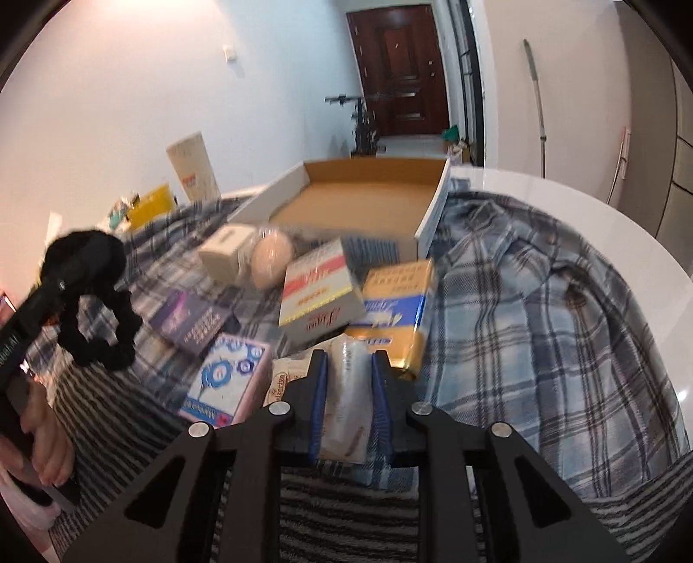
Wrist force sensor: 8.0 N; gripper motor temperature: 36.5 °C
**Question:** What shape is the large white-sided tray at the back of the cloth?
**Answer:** It is rectangular with low, straight sides.

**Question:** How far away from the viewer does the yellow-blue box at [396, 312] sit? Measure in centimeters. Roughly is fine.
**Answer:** Looks like 16 centimetres.

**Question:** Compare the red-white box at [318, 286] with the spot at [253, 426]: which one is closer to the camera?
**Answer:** The nearer one is the spot at [253, 426].

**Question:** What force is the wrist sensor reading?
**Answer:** 8.0 N

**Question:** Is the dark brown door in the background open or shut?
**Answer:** Shut

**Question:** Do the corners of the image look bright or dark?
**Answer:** Dark

